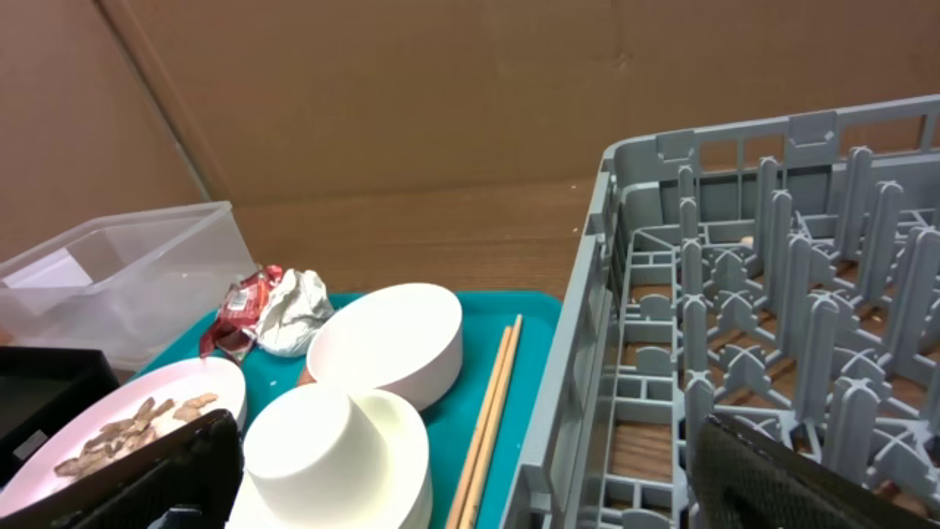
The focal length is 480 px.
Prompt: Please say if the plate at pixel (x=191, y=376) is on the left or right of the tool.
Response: left

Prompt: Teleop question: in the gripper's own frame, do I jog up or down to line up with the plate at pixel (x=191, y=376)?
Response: down

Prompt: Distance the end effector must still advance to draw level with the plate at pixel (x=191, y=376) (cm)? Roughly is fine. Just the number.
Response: 28

